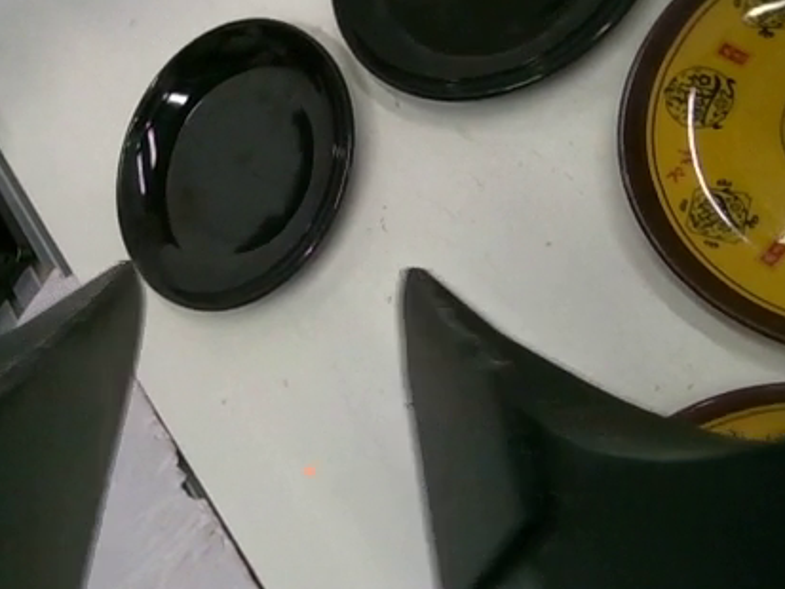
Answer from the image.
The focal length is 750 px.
[request] Is the separation between the yellow-brown patterned plate at column 766, row 94 and the tool tip below 40 cm?
Options: No | Yes
[reply] Yes
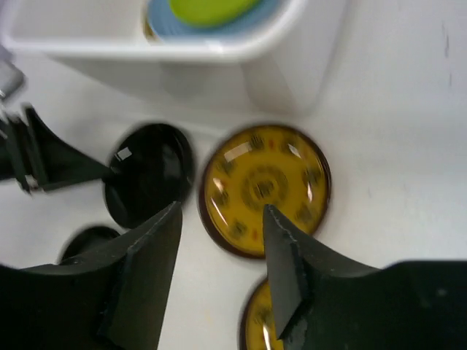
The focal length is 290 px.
[request] Is the separation between the yellow patterned plate at column 270, row 164 and the tool tip below 44 cm?
Options: Yes | No
[reply] Yes
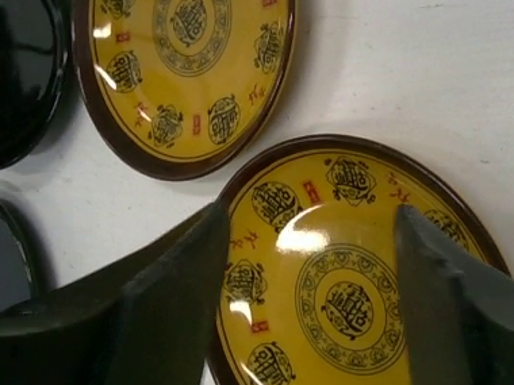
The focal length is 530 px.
[request] Is the separation between the yellow patterned plate at column 187, row 0 and the tool tip below 10 cm?
Options: Yes | No
[reply] No
